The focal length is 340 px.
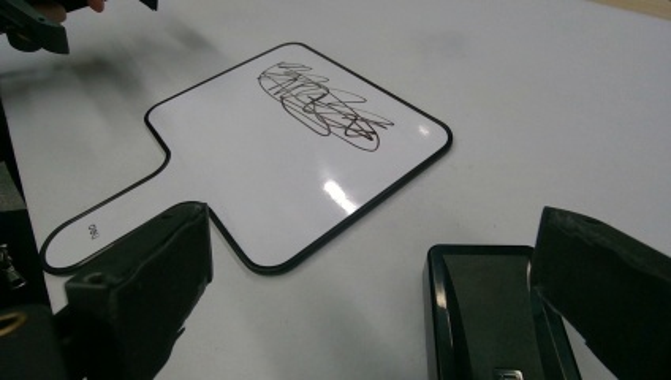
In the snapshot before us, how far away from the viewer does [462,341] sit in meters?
0.126

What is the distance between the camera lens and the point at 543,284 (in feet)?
0.283

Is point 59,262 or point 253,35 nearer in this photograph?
point 59,262

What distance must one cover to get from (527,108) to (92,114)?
1.170 ft

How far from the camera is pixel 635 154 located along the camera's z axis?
20.8 centimetres

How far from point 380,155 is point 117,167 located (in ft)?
0.634

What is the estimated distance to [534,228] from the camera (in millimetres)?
183

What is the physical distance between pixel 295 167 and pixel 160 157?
0.350ft

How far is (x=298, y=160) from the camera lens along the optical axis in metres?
0.232

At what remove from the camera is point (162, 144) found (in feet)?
0.853

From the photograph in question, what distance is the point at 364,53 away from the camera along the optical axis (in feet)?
1.026

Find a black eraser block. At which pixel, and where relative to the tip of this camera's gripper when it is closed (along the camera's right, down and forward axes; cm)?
(489, 312), offset (5.1, 3.8, 1.9)

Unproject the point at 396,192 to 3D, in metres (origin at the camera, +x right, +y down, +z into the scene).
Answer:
(0.038, 0.001, 0.207)

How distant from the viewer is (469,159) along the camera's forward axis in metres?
0.218

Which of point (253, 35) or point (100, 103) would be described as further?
point (253, 35)

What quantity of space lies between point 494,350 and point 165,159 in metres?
0.237

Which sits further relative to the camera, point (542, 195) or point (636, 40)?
point (636, 40)

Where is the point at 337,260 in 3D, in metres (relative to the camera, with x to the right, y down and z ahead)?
(0.002, 0.037, 0.184)
